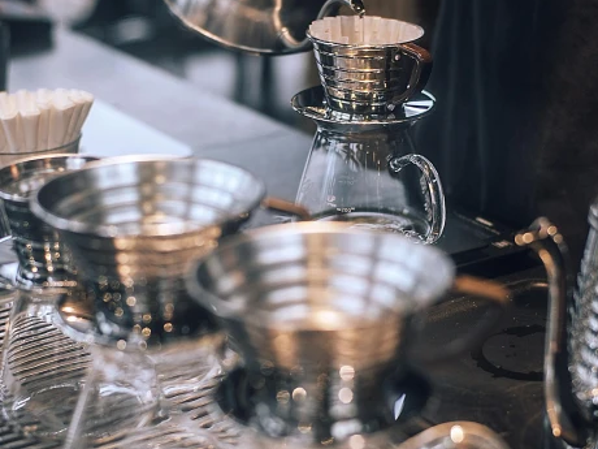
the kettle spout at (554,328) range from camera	100.7 cm.
